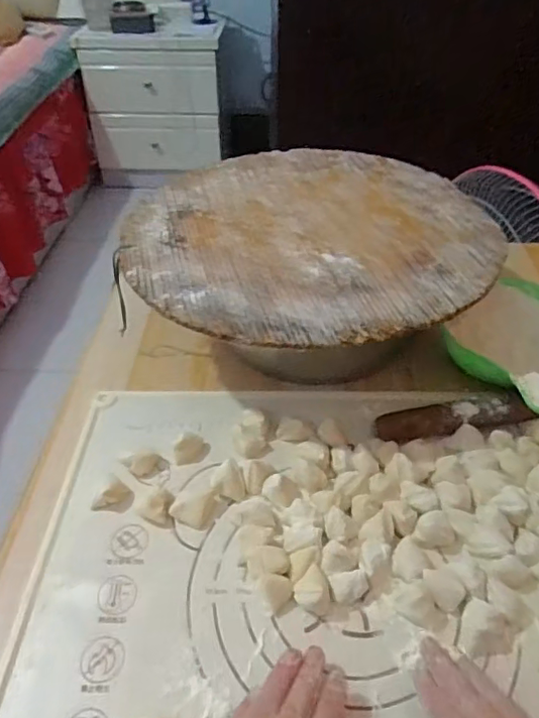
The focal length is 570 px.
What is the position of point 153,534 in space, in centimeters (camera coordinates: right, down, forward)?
(-9.3, 14.1, 45.5)

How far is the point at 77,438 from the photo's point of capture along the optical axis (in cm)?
53.1

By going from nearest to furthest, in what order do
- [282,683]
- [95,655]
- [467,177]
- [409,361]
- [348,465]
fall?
1. [282,683]
2. [95,655]
3. [348,465]
4. [409,361]
5. [467,177]

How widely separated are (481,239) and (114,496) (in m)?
0.41

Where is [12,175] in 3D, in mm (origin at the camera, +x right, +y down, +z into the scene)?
(-648, -462, 1430)

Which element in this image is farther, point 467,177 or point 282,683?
point 467,177

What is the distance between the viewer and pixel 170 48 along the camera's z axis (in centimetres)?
180.0

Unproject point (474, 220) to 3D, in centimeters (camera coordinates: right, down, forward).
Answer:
(20.5, -13.9, 56.7)

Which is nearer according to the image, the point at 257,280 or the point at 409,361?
the point at 257,280

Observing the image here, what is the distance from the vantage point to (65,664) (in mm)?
384

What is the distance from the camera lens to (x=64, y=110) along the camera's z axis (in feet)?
5.65

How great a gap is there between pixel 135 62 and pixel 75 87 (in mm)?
209

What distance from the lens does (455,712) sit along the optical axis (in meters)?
0.32

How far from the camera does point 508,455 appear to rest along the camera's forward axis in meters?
0.48

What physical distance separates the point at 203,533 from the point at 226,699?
122 mm

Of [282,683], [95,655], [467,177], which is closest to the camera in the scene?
[282,683]

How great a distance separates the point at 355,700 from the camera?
0.36 m

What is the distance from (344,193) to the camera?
1.988 ft

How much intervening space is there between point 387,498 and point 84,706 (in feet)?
0.86

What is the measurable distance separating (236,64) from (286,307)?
187.4 cm

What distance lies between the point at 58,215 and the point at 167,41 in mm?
653

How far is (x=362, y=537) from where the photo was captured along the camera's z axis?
0.44 metres

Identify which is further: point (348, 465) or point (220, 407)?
point (220, 407)
